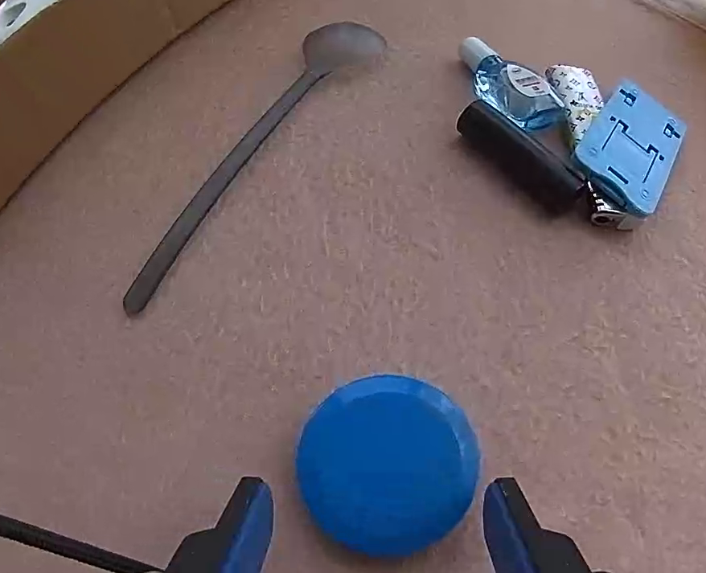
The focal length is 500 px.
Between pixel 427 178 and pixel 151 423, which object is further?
pixel 427 178

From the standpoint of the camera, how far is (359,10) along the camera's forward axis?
0.752 feet

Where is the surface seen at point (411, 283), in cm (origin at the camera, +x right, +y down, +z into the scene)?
(1.9, -0.1, 16.1)

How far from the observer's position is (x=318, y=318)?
0.157 meters

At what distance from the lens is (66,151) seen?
0.199 metres

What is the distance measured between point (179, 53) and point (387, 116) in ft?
0.380

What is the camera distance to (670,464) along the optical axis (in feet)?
0.429

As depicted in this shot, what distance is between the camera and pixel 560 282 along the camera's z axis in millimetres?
159

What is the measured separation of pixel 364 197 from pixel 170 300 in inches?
3.01

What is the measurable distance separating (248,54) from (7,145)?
0.117m

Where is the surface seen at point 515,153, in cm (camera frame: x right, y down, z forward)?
(5.7, -4.9, 16.8)

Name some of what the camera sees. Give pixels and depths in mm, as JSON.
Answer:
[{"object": "box", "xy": [93, 45], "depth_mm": 181}, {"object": "round blue lid", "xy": [387, 464], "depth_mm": 124}, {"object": "long metal spoon", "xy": [254, 149], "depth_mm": 187}]

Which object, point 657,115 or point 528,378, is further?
point 657,115

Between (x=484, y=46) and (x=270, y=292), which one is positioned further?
(x=484, y=46)

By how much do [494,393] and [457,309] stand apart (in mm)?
29

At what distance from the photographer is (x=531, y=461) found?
0.442 feet

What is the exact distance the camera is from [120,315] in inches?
6.38

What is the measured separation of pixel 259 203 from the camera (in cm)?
17.7
